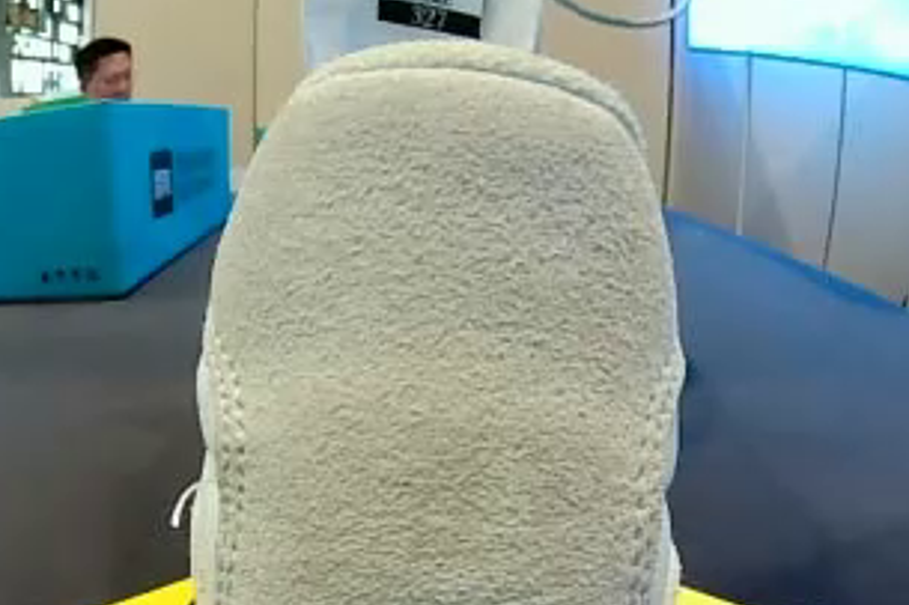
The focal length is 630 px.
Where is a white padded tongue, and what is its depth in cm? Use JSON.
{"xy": [439, 377], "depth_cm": 7.5}
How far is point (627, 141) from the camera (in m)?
0.081
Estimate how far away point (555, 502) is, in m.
0.075
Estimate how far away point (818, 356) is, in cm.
32.7
